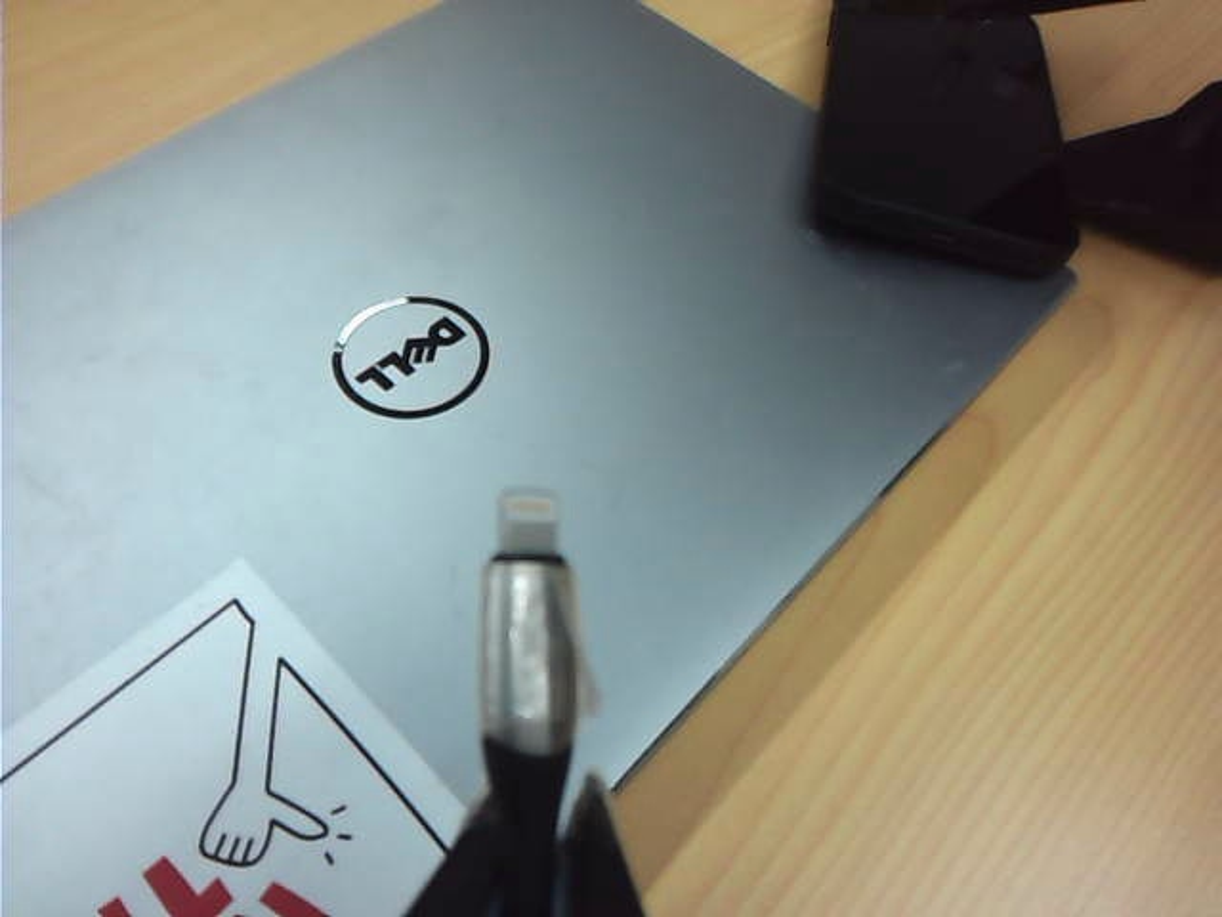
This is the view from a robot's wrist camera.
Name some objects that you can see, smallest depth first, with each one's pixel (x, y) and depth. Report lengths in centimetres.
- silver laptop: [312, 335]; 22.9 cm
- black smartphone: [938, 132]; 27.3 cm

